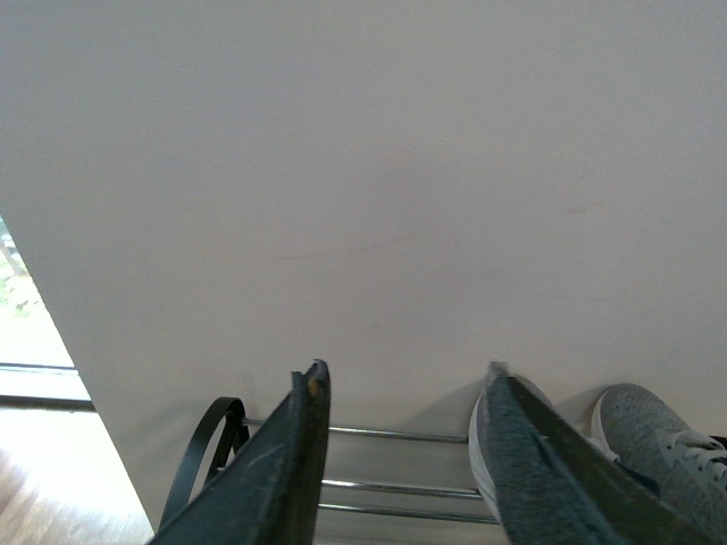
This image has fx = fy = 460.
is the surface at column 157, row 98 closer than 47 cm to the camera Yes
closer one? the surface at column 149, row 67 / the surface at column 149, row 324 The surface at column 149, row 67 is the nearer one.
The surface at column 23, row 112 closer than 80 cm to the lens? Yes
